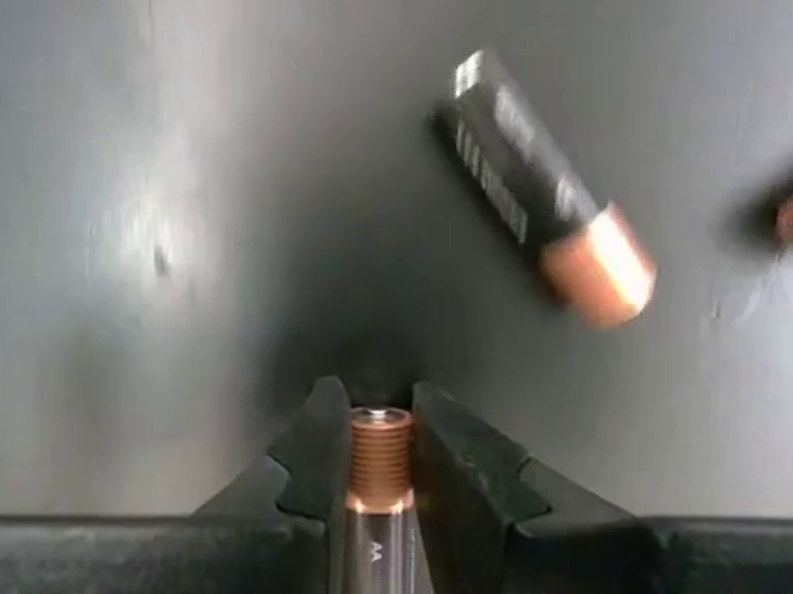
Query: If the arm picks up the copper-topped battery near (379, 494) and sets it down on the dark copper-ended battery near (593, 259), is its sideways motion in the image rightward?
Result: Yes
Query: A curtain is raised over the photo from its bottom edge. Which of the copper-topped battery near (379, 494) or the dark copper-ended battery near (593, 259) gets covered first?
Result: The copper-topped battery
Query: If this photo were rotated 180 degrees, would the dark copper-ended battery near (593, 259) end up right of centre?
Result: No
